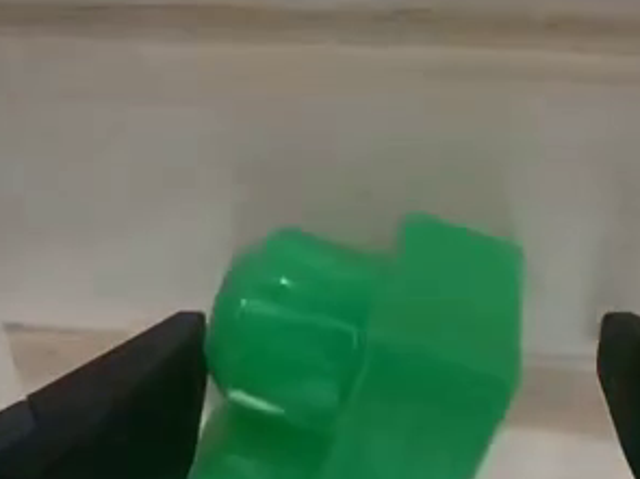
Question: Please tell me the depth of the spot at x=612, y=16 as seen from the camera. Give it in millimetres. Just the number.
Answer: 88

Question: Does the spot at x=70, y=321 or the spot at x=597, y=122 sit farther from the camera?
Answer: spot at x=70, y=321

Question: is the camera less than 230 millimeters away from the spot at x=513, y=237
(Y/N)
Answer: Y

